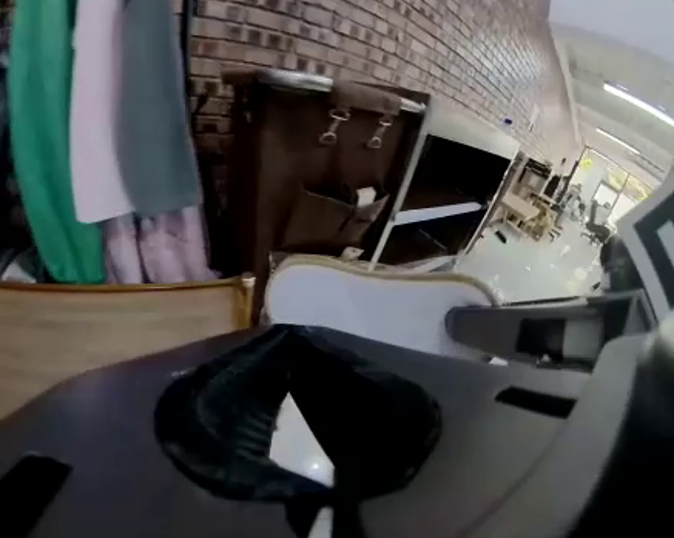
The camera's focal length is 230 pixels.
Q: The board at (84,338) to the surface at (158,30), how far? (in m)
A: 0.49
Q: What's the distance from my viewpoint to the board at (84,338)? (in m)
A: 0.26
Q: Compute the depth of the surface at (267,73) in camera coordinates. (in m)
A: 0.25
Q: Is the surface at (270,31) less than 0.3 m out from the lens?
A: No
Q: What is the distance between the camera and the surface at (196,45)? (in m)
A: 0.39
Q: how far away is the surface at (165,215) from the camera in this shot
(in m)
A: 0.40
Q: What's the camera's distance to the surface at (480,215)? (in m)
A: 1.04
